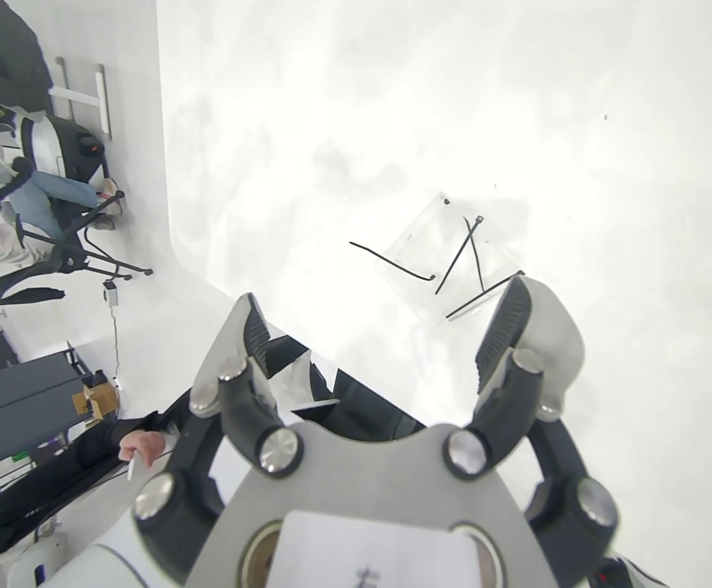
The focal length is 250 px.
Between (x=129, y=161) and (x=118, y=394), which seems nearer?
(x=129, y=161)

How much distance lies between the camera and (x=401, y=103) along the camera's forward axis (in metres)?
0.234

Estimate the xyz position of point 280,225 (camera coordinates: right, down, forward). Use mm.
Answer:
(-135, -69, 342)

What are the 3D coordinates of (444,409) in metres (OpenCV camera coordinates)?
(0.076, 0.152, 0.279)

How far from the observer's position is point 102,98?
1.834 metres

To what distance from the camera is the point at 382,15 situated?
226 millimetres

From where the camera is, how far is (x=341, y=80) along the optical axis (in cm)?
25.7

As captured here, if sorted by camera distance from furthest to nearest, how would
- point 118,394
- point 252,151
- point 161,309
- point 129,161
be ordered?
point 118,394
point 161,309
point 129,161
point 252,151

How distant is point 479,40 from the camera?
0.644ft

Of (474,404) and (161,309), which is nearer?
(474,404)

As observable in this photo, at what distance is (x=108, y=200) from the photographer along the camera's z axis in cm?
201.1

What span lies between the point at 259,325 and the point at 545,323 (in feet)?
0.352

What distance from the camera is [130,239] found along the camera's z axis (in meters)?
2.215

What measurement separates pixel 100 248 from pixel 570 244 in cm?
382.3

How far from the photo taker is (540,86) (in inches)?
7.26

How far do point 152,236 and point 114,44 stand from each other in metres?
1.295

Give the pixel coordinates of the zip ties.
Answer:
(476,251)

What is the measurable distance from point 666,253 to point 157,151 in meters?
2.452
